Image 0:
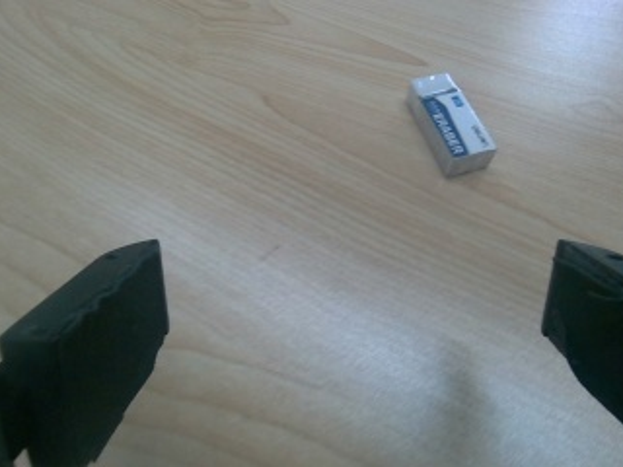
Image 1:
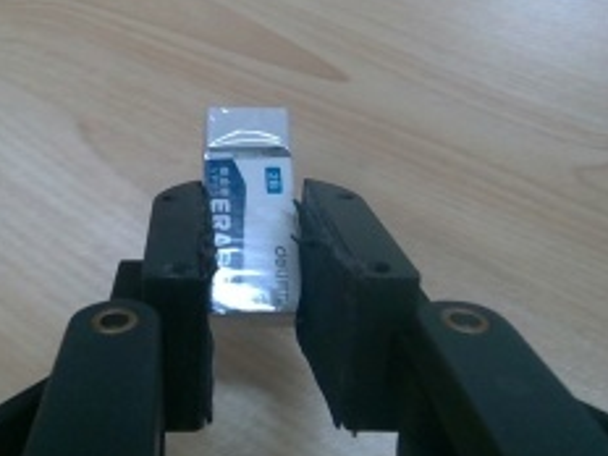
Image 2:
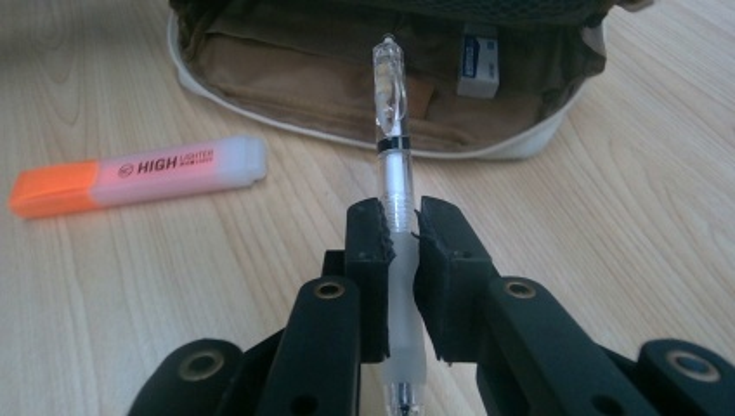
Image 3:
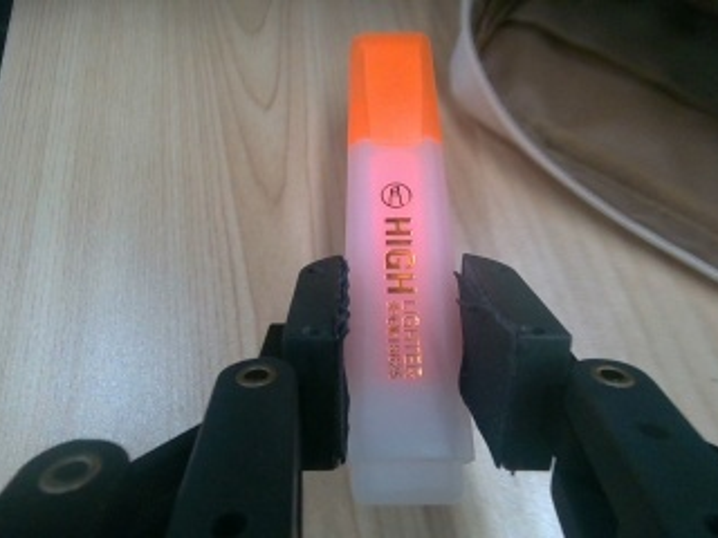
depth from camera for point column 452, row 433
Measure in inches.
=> 3.3 inches
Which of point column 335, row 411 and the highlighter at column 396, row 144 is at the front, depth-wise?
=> point column 335, row 411
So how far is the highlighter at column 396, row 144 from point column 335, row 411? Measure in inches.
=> 2.5 inches
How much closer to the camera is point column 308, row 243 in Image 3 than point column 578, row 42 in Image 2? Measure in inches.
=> 1.1 inches
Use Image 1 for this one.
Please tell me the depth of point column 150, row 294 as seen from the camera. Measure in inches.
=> 2.8 inches
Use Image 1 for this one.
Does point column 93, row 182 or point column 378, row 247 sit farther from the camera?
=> point column 93, row 182
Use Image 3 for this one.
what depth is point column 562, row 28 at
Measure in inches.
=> 6.6 inches
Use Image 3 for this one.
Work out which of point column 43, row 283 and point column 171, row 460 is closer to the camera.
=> point column 171, row 460
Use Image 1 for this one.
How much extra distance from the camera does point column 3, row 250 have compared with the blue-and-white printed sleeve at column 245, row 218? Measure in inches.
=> 1.5 inches
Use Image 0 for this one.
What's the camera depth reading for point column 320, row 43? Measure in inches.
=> 7.9 inches
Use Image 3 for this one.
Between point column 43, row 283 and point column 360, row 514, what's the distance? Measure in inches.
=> 4.4 inches
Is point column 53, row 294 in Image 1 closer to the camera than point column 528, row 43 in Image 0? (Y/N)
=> Y
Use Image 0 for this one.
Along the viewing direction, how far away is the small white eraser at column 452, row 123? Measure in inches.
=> 6.3 inches
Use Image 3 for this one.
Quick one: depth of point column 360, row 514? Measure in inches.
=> 4.5 inches
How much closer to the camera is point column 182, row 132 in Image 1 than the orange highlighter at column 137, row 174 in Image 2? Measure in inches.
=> 0.9 inches
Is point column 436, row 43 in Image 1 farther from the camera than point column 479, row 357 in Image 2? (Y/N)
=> Y
